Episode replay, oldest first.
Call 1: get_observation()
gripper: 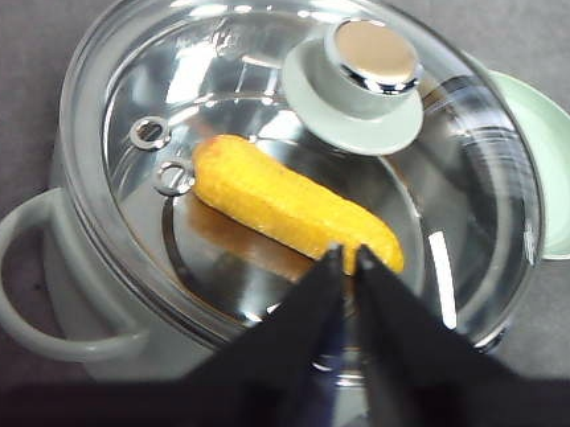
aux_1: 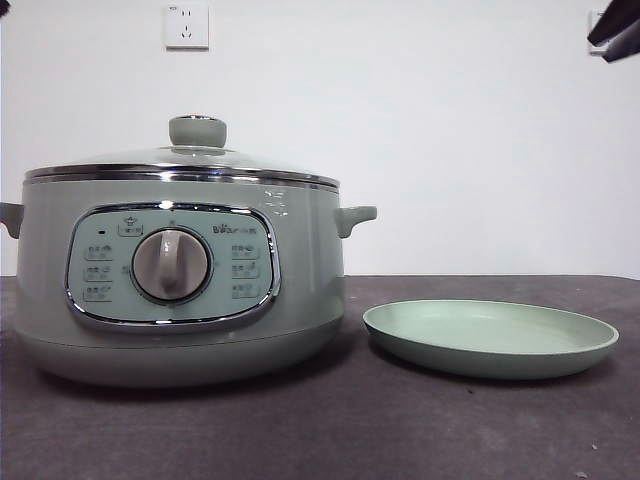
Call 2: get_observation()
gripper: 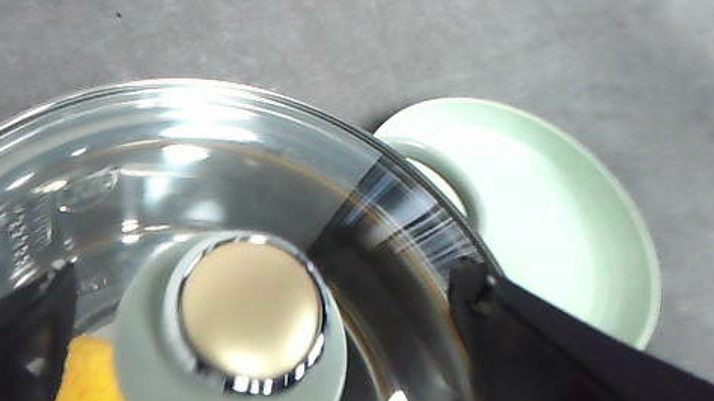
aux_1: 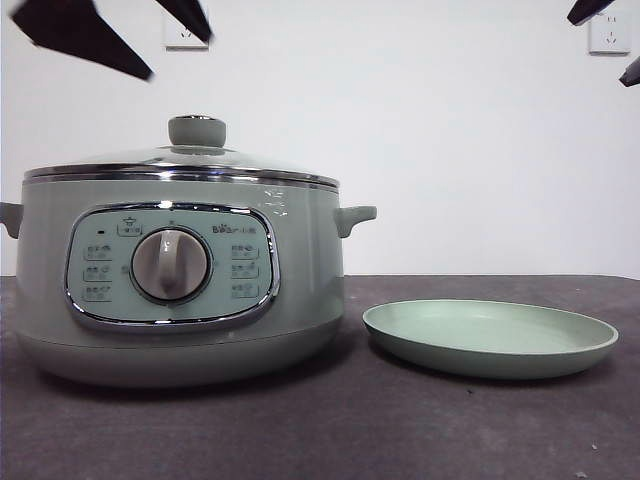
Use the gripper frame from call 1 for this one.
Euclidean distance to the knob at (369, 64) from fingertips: 143 mm
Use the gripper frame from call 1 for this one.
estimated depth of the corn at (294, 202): 327 mm
